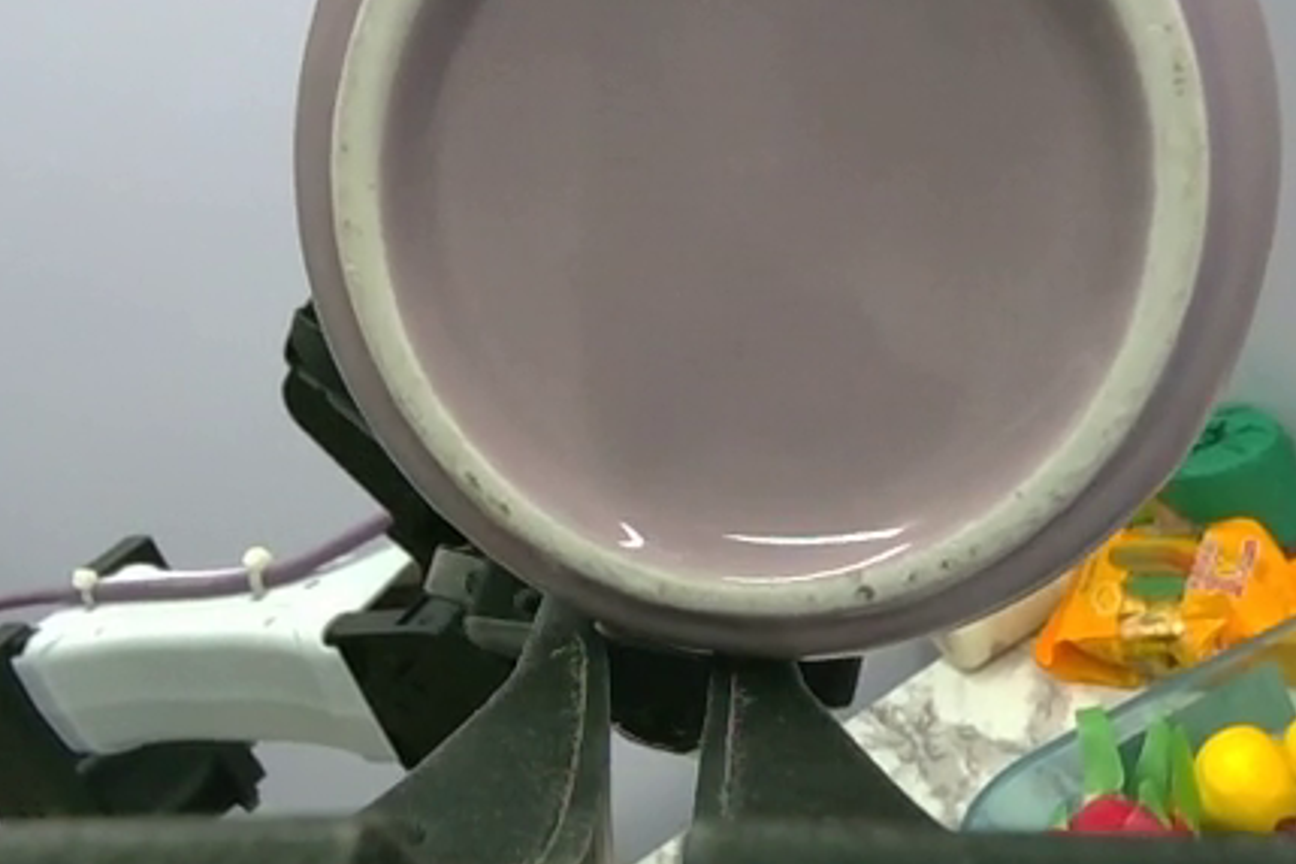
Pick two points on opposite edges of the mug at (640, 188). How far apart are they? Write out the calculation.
Physical size ~ 8.0 cm
Endpoints: (297, 188), (1276, 188)
Size in pixels = 1276 - 297 = 979 px
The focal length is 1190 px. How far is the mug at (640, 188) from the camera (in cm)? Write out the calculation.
Depth = focal length * physical size / size in pixels = 1190 * 8.0 / 979 = 9.7 cm
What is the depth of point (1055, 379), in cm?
9.5
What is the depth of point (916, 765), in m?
0.906
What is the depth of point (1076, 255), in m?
0.093
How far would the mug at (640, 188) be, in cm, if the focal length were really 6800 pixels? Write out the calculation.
Depth = focal length * physical size / size in pixels = 6800 * 8.0 / 979 = 55.6 cm
